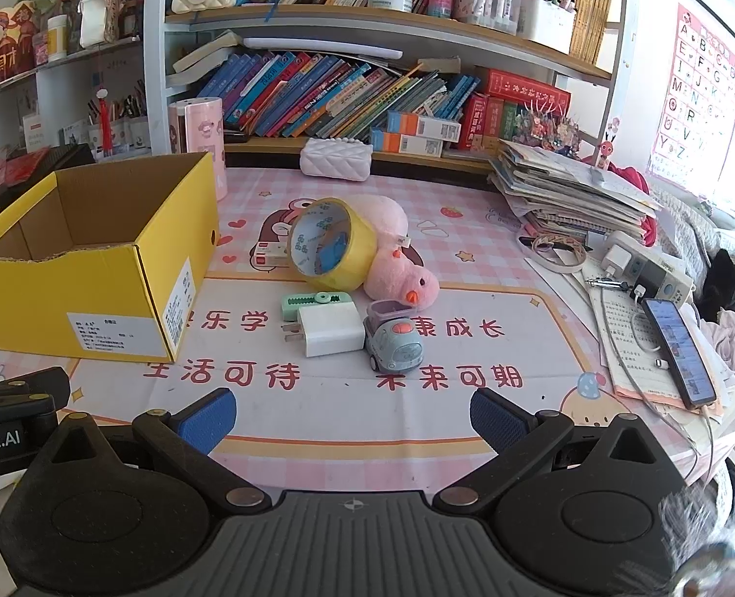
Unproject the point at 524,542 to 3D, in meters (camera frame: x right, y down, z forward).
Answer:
(0.025, 0.037, 0.043)

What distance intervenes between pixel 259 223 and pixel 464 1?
551mm

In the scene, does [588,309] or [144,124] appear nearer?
[588,309]

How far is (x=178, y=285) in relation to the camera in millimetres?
282

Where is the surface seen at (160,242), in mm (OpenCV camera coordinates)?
(-155, -43, 240)

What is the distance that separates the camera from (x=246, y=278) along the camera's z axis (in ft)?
1.223

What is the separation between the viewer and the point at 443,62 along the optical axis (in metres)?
0.657

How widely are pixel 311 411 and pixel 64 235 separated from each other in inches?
16.47

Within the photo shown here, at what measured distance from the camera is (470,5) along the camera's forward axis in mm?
472

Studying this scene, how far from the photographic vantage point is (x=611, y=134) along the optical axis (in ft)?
1.942

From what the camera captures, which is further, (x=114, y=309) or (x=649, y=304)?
(x=649, y=304)

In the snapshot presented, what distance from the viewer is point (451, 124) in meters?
0.643

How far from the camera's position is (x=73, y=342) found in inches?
9.39

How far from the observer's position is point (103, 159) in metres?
0.659

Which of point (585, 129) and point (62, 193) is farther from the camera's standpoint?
point (585, 129)

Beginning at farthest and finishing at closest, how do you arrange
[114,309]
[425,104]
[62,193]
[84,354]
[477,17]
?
[425,104] → [477,17] → [62,193] → [84,354] → [114,309]

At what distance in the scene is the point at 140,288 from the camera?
0.714 ft

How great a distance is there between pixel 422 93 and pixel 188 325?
2.049 feet

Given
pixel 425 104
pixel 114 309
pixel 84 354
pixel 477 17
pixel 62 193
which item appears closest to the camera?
pixel 114 309

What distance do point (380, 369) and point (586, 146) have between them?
0.776 metres

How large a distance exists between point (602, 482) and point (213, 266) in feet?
1.325

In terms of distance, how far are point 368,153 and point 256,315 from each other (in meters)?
0.397

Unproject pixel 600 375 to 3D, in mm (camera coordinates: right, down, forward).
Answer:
(242, 78, 315)
